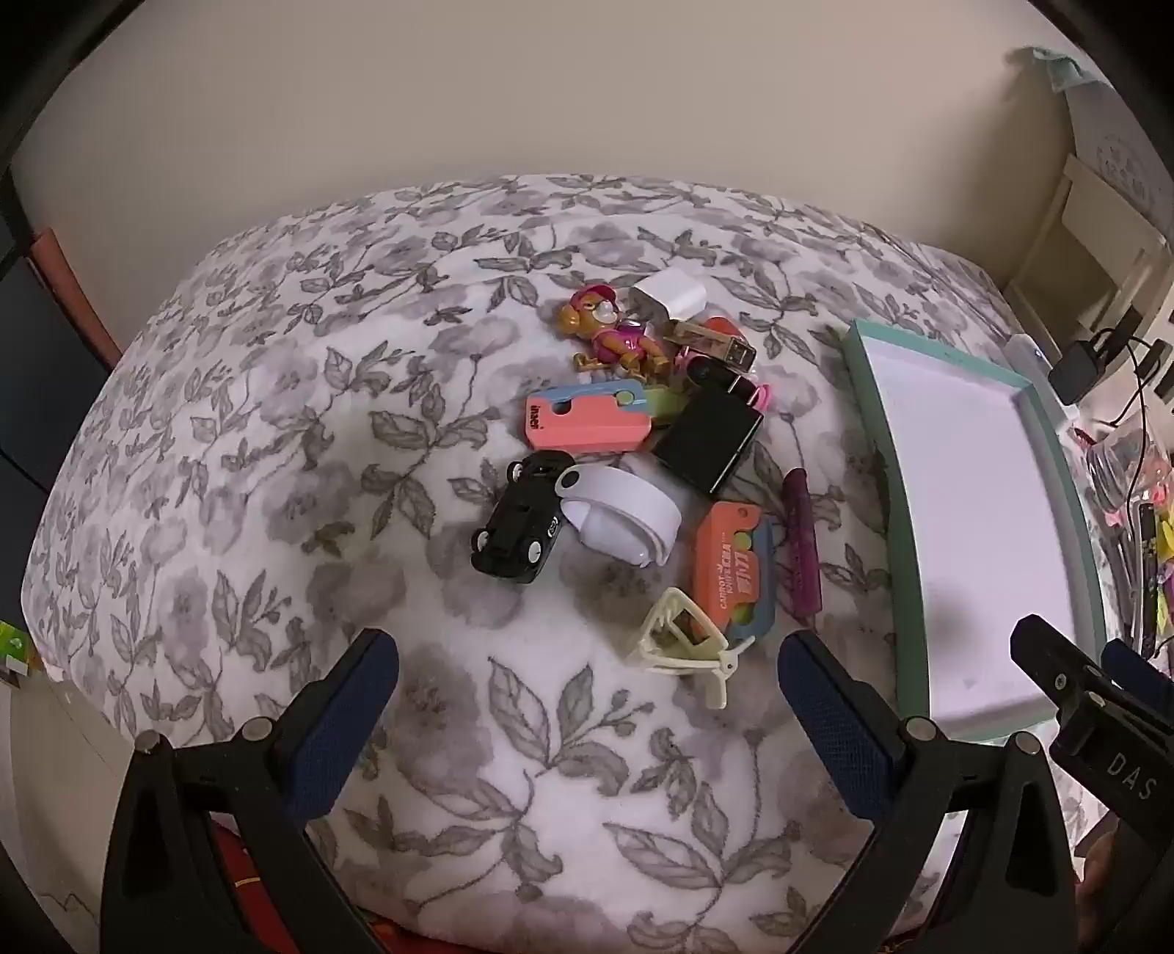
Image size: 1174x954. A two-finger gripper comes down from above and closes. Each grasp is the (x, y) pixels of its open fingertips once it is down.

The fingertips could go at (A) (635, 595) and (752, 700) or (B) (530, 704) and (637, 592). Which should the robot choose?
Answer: A

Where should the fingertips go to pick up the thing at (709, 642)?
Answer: [[659, 704], [712, 610]]

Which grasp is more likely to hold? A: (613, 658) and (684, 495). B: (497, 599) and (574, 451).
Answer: B

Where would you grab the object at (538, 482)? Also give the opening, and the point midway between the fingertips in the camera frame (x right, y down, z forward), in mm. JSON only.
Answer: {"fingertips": [[538, 615], [604, 460]], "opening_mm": 88, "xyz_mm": [-6, 14, 220]}

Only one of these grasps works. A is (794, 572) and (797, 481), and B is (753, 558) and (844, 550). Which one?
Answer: B

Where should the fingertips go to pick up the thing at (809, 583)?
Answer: [[770, 542], [825, 545]]

